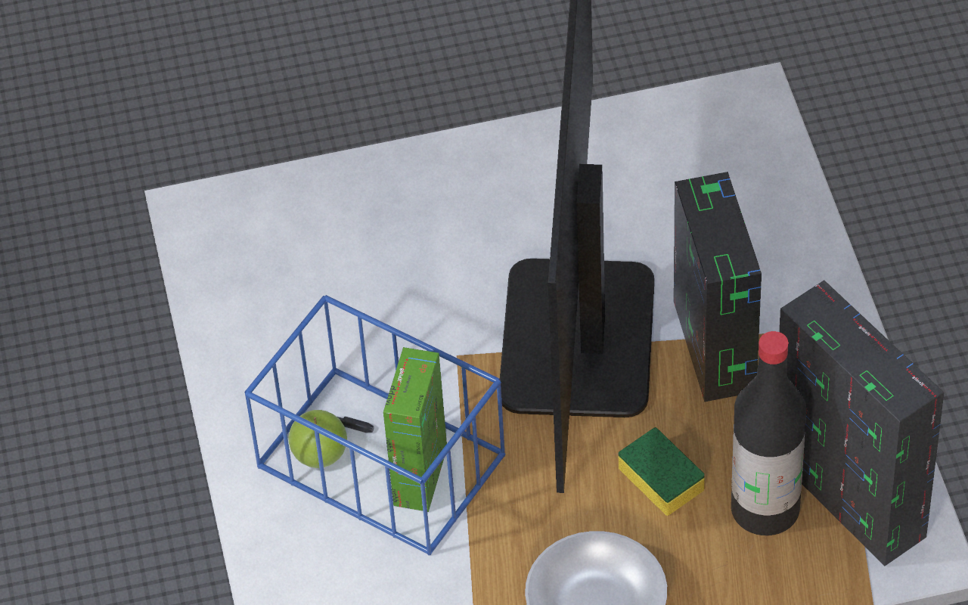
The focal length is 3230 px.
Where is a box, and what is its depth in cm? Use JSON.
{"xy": [863, 422], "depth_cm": 336.1}
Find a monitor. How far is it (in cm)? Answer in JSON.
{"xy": [580, 288], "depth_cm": 358.9}
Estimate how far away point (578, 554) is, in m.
3.509
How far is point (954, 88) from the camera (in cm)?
480.8
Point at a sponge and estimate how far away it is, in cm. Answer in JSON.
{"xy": [661, 471], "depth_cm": 355.3}
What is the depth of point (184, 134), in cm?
481.4
